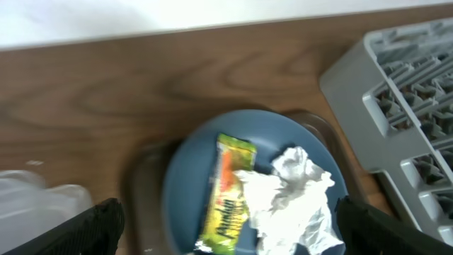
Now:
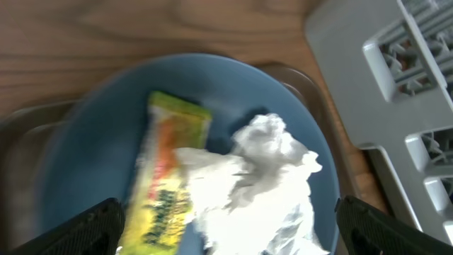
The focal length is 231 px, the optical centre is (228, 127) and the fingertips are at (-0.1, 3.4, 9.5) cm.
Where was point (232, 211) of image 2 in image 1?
[274, 213]
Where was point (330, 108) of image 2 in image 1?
[343, 142]
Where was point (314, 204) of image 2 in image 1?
[331, 209]
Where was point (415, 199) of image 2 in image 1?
[414, 209]
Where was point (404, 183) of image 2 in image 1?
[405, 198]
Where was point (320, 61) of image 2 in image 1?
[333, 107]
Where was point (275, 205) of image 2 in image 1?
[303, 208]
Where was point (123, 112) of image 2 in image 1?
[202, 148]
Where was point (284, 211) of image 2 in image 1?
[310, 213]
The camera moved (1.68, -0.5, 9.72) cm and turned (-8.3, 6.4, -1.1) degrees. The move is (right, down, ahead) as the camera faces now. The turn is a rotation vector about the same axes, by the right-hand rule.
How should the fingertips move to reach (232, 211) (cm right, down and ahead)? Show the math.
In image 1: (274, 213)
Lens distortion: small
Without the rotation = (274, 213) rotated by (8.3, -6.4, 1.1) degrees = (245, 176)
Disparity in y = 176 - 211 = -35 px
Pixels from centre = 176 - 127 = 49 px
Depth = (focal length × move down - pixels from centre × move ahead) / disparity = (231 × (-0.5) - 49 × 9.72) / (-35) = (-115.5 - 476.28) / (-35) = -591.78 / (-35) = 16.9 cm
Right of the camera = (x - centre x) × depth / focal length = (232 - 228) × 16.9 / 231 = 0.3 cm
Down from the camera = (y - centre y) × depth / focal length = (211 - 127) × 16.9 / 231 = 6.1 cm
Offset = (right, down, depth) - fingertips = (0.3, 6.1, 16.9) - (-0.1, 3.4, 9.5) = (0.4, 2.7, 7.4) cm
Between the fingers? no
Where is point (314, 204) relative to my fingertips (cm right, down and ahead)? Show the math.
In image 1: (331, 209)
Lens distortion: small
Without the rotation = (331, 209) rotated by (8.3, -6.4, 1.1) degrees = (297, 172)
Disparity in y = 172 - 204 = -32 px
Pixels from centre = 172 - 127 = 45 px
Depth = (focal length × move down - pixels from centre × move ahead) / disparity = (231 × (-0.5) - 45 × 9.72) / (-32) = (-115.5 - 437.4) / (-32) = -552.9 / (-32) = 17.3 cm
Right of the camera = (x - centre x) × depth / focal length = (314 - 228) × 17.3 / 231 = 6.4 cm
Down from the camera = (y - centre y) × depth / focal length = (204 - 127) × 17.3 / 231 = 5.8 cm
Offset = (right, down, depth) - fingertips = (6.4, 5.8, 17.3) - (-0.1, 3.4, 9.5) = (6.5, 2.4, 7.8) cm
Between the fingers? no
